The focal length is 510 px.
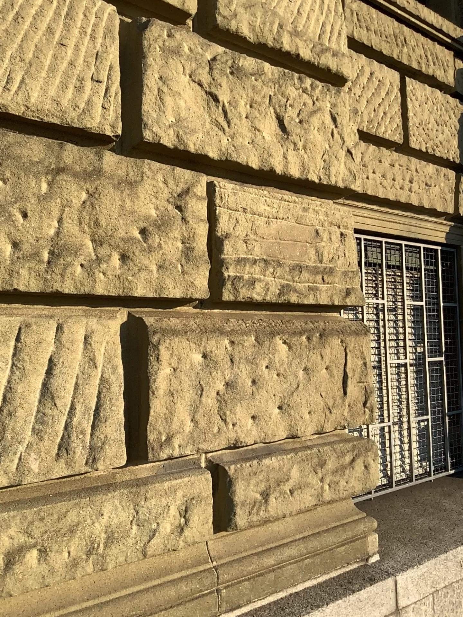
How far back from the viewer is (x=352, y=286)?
2.20m

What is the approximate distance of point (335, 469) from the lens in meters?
2.01

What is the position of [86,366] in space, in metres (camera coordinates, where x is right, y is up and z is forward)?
(-0.42, -0.19, 1.49)

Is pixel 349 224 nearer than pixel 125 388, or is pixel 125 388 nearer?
pixel 125 388

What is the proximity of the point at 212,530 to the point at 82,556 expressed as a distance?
1.48 ft

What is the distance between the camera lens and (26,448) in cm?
135

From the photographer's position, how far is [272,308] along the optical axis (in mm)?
1958

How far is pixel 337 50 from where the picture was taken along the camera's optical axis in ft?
7.91

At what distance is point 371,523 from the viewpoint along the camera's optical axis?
86.2 inches

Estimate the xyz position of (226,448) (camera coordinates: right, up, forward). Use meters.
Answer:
(-0.01, -0.52, 1.83)

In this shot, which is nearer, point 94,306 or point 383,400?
point 94,306

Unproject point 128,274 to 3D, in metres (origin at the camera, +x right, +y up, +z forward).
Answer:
(-0.31, 0.08, 1.57)

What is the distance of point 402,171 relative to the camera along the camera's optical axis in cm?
311

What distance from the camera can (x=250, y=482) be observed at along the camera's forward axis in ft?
5.80

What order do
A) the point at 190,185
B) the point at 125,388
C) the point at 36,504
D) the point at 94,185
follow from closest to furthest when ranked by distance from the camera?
the point at 36,504 < the point at 94,185 < the point at 125,388 < the point at 190,185

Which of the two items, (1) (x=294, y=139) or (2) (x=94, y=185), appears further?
(1) (x=294, y=139)

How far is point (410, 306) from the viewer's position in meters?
3.29

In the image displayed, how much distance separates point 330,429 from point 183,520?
2.40ft

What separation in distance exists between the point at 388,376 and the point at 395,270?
0.67 metres

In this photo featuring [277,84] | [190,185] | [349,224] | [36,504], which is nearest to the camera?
[36,504]

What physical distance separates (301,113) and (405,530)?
193 cm

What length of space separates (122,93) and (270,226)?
2.31ft

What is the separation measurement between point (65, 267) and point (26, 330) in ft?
0.67
